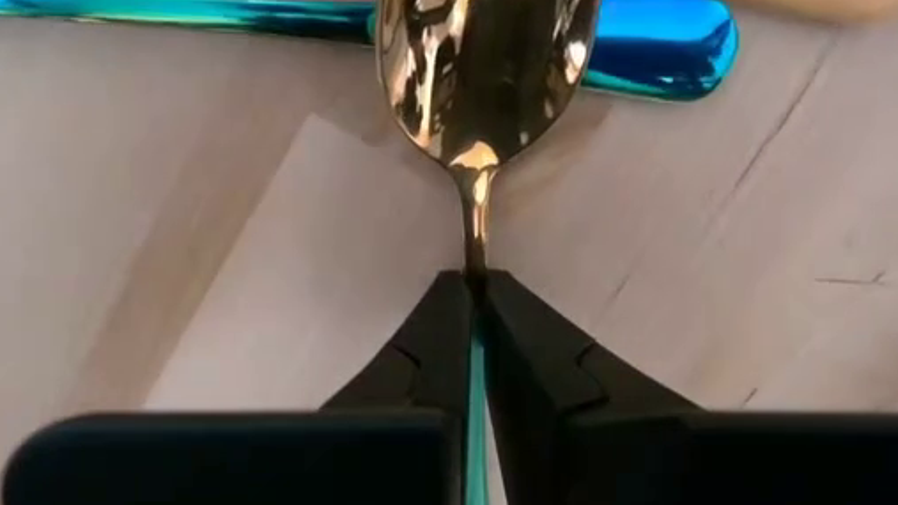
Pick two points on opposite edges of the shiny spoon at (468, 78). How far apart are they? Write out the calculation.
True span ≈ 3.2 cm
Endpoints: (380, 63), (570, 97)
Apparent span = sqrt((570 - 380)^2 + (97 - 63)^2) = 193 px
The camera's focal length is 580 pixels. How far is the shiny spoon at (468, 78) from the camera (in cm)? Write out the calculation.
Depth = focal length * true span / apparent span = 580 * 3.2 / 193 = 9.6 cm
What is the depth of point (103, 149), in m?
0.102
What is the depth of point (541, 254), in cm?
11.2
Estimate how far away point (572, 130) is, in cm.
10.7
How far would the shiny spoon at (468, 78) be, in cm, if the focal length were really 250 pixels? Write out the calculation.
Depth = focal length * true span / apparent span = 250 * 3.2 / 193 = 4.1 cm
